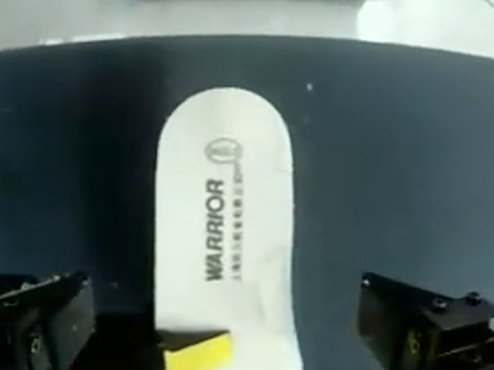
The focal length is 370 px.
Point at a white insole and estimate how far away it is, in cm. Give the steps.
Location: (226, 168)
Opposite edges: (156, 284), (290, 277)
Apparent size = sqrt((290 - 156)^2 + (284 - 277)^2) = 134 px
Physical size: about 6.8 cm
Distance from the camera = focal length * physical size / apparent size = 370 * 6.8 / 134 = 18.8 cm
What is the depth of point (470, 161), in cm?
30.0
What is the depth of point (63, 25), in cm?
102.2
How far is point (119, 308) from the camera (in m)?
0.366
